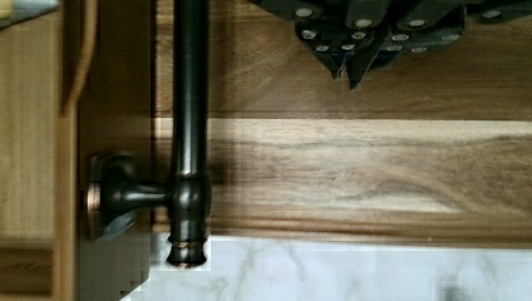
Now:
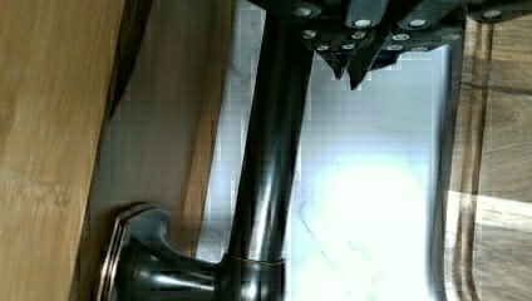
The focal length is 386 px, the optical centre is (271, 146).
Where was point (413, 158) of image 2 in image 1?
hidden
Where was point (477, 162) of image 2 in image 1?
hidden
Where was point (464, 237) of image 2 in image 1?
hidden
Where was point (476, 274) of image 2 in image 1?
hidden
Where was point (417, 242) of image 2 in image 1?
hidden
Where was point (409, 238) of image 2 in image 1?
hidden
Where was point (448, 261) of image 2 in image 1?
hidden
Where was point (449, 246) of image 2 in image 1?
hidden
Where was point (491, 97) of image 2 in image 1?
hidden
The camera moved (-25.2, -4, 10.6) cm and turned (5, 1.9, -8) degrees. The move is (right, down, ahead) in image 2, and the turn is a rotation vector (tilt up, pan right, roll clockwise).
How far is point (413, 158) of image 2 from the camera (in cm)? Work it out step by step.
Same point in image 1: hidden, so can't triangulate
Depth ~ 21.9 cm
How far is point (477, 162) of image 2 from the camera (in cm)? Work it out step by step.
Same point in image 1: hidden, so can't triangulate
Depth ~ 20.5 cm
